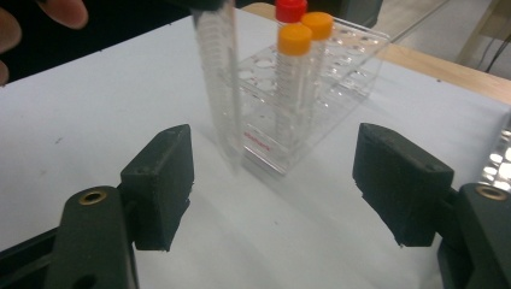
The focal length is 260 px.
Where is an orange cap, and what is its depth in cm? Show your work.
Pixel: (295, 34)
Opposite edges: (279, 37), (310, 41)
Size in pixels = √((310 − 279)² + (41 − 37)²) = 31 px
Physical size ≈ 1.8 cm
Distance from the camera = focal length × physical size / size in pixels = 260 × 1.8 / 31 = 15.1 cm
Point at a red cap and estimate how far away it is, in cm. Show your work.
Pixel: (292, 12)
Opposite edges: (276, 11), (305, 11)
Size in pixels = 305 − 276 = 29 px
Physical size ≈ 1.9 cm
Distance from the camera = focal length × physical size / size in pixels = 260 × 1.9 / 29 = 17.0 cm
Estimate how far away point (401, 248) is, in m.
0.189
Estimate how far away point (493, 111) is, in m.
0.286
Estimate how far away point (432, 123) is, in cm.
27.5
